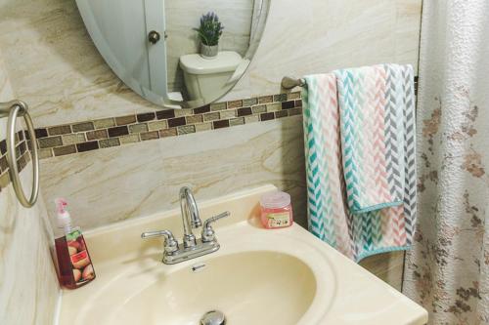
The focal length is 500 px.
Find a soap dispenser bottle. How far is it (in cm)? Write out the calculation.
Location: (71, 251)
Endpoints: (60, 198), (78, 287)
Size in pixels = sqrt((78 - 60)^2 + (287 - 198)^2) = 91 px
Real size: about 19.8 cm
Distance from the camera = focal length * real size / size in pixels = 500 * 19.8 / 91 = 108.8 cm
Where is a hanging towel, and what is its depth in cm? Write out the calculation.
Location: (333, 182)
Endpoints: (326, 74), (371, 254)
Size in pixels = sqrt((371 - 326)^2 + (254 - 74)^2) = 186 px
Real size: about 49.1 cm
Distance from the camera = focal length * real size / size in pixels = 500 * 49.1 / 186 = 132.0 cm
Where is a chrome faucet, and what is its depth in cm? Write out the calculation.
Location: (189, 236)
Endpoints: (170, 264), (198, 208)
Size in pixels = sqrt((198 - 170)^2 + (264 - 208)^2) = 63 px
Real size: about 14.6 cm
Distance from the camera = focal length * real size / size in pixels = 500 * 14.6 / 63 = 115.9 cm
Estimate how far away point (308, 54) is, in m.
1.306
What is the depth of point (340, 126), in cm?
127.9
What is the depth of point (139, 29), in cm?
111.2
